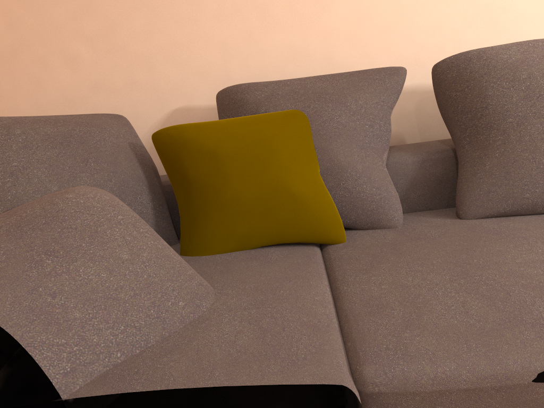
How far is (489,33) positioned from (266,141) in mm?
1224

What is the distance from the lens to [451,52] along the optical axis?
2.10 m

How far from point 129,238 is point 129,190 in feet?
1.67

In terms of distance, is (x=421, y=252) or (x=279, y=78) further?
(x=279, y=78)

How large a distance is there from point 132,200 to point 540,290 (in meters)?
1.22

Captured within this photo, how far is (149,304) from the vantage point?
1.05 m

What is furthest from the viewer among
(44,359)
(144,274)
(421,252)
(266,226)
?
(266,226)

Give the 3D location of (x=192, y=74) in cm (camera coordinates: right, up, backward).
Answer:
(-36, 59, -214)

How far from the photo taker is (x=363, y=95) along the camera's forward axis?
173 centimetres

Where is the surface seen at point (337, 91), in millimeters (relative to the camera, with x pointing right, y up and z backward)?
(241, 416, -1743)

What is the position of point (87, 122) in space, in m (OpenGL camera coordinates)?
(-0.66, 0.29, -1.70)

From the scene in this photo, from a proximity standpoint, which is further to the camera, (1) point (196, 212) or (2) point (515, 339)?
(1) point (196, 212)

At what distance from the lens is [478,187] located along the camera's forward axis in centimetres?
158

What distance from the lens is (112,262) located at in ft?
3.45

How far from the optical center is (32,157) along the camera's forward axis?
1435 millimetres

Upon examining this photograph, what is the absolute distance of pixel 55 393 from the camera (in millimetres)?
890

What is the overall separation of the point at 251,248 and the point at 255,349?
0.59 metres

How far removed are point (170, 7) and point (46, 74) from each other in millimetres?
648

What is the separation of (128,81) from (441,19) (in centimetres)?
142

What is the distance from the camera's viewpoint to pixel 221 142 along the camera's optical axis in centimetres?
156

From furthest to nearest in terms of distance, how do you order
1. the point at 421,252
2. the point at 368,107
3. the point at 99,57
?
the point at 99,57 > the point at 368,107 > the point at 421,252

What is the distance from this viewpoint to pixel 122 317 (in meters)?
1.00

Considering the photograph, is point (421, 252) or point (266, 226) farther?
point (266, 226)
